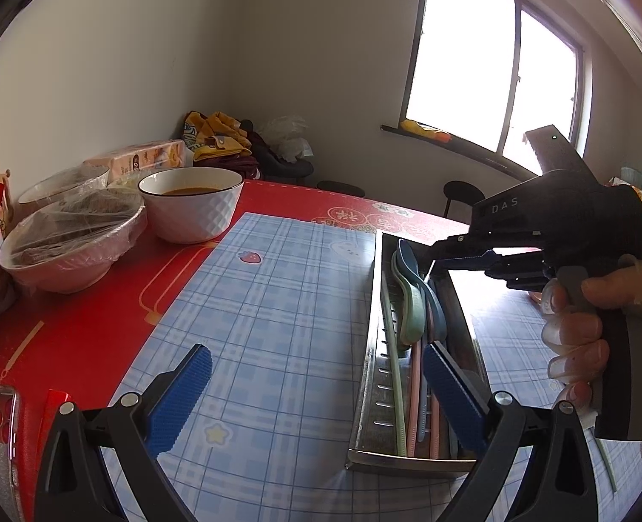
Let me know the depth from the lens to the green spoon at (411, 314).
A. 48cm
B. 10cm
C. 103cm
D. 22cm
D
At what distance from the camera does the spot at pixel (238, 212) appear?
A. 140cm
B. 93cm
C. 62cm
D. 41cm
D
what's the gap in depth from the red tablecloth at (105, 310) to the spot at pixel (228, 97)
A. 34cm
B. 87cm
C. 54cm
B
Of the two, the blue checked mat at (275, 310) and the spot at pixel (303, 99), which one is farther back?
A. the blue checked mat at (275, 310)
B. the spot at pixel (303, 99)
B
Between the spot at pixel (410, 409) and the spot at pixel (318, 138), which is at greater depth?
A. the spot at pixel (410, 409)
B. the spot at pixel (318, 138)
B
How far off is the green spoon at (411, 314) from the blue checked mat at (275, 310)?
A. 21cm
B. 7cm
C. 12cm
C
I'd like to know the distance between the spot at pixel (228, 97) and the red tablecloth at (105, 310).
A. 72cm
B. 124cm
B
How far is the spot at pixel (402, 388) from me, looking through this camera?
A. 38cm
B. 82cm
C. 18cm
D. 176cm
C
